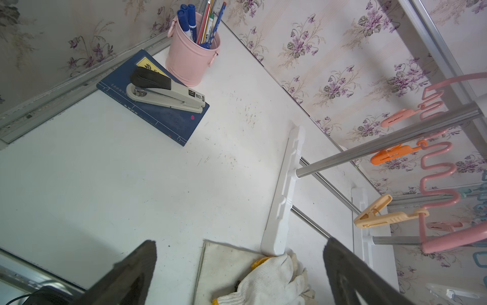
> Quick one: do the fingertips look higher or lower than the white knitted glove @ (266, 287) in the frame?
Higher
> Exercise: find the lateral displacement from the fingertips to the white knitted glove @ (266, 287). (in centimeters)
Right: 5 cm
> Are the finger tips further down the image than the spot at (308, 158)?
Yes
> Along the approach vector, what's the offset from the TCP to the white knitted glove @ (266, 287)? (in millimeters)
115 mm
